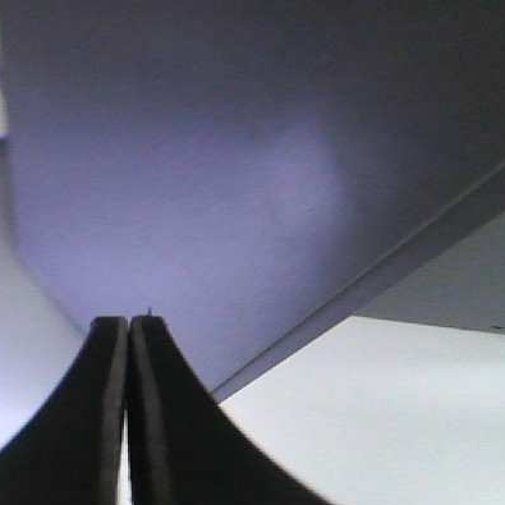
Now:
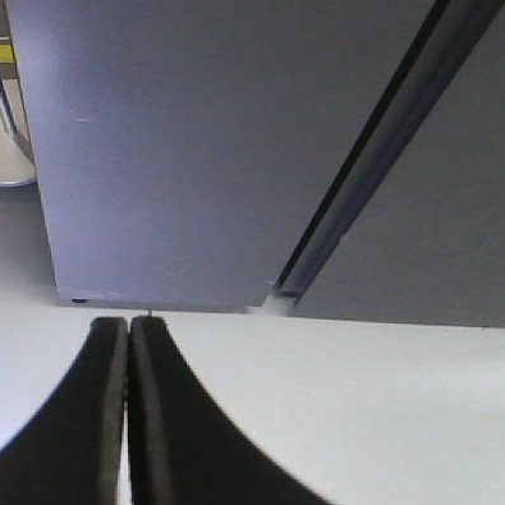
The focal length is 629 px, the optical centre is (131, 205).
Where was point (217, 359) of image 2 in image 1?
hidden
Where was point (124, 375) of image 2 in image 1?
on the gripper
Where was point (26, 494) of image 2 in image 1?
on the gripper
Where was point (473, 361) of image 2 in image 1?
[452, 368]
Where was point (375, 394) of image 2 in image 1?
[349, 393]
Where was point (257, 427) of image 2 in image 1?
hidden
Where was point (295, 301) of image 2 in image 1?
hidden
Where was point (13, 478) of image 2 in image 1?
on the gripper
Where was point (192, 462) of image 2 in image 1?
on the gripper
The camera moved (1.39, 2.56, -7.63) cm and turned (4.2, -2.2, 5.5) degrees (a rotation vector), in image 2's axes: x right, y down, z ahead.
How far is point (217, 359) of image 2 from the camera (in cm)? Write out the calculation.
Same point in image 1: hidden, so can't triangulate
Estimated depth ≈ 109.1 cm
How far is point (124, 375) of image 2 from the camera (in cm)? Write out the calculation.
Same point in image 1: it moves with the camera, so can't triangulate
Estimated depth ≈ 9.5 cm
